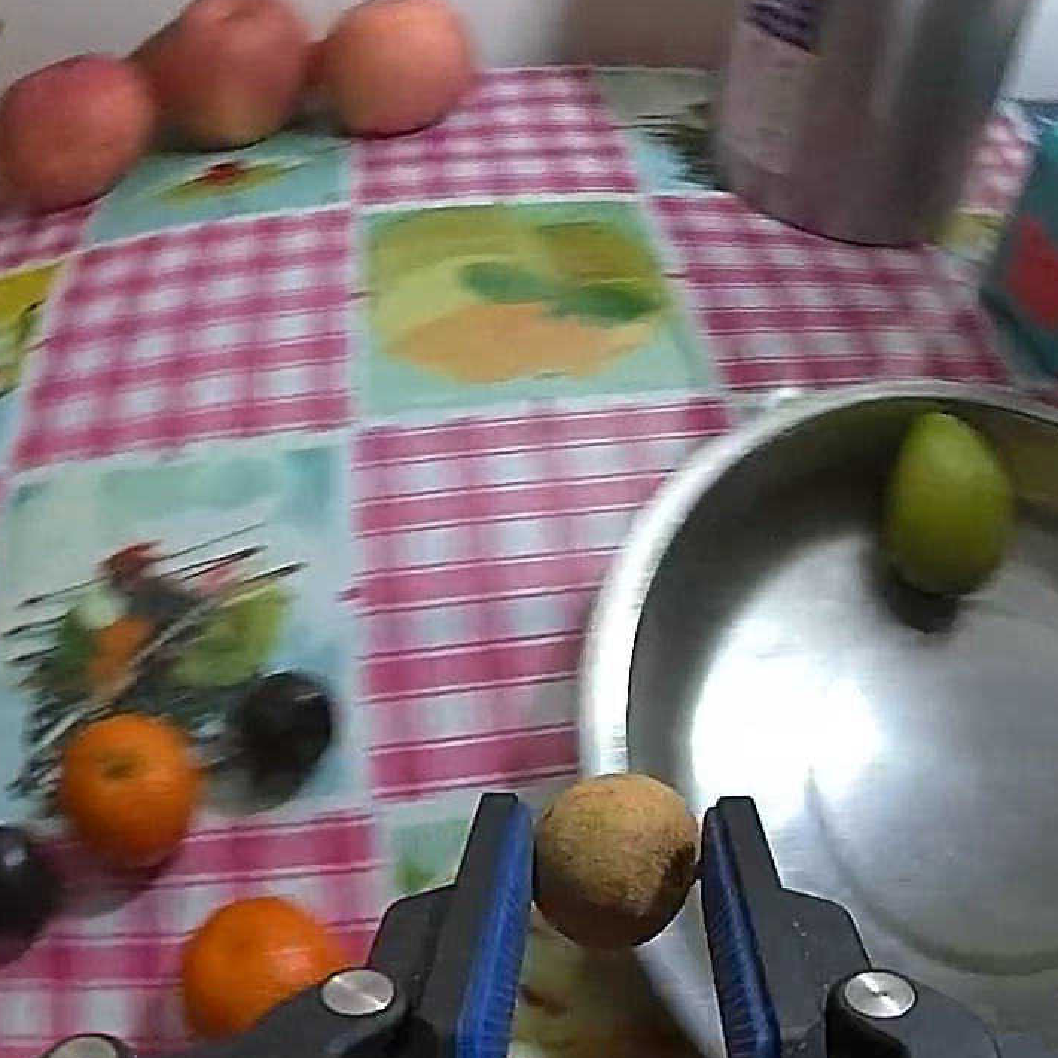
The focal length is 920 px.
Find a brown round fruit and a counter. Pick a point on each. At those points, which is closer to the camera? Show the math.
Brown round fruit: at (613, 860), depth ≈ 12.1 cm
Counter: at (204, 322), depth ≈ 30.2 cm
Compare the depths: 12.1 < 30.2
Answer: brown round fruit
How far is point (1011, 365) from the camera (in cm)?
33.3
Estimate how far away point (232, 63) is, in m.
0.337
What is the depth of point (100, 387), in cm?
28.3
